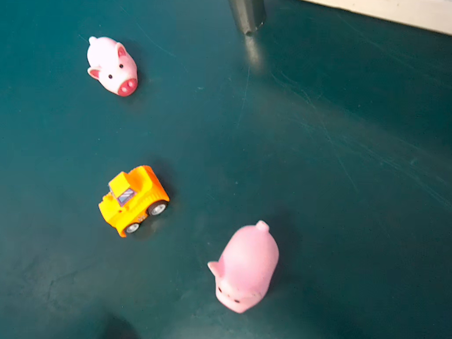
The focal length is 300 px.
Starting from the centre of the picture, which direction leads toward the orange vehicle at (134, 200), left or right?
left
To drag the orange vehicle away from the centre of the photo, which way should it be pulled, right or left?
left
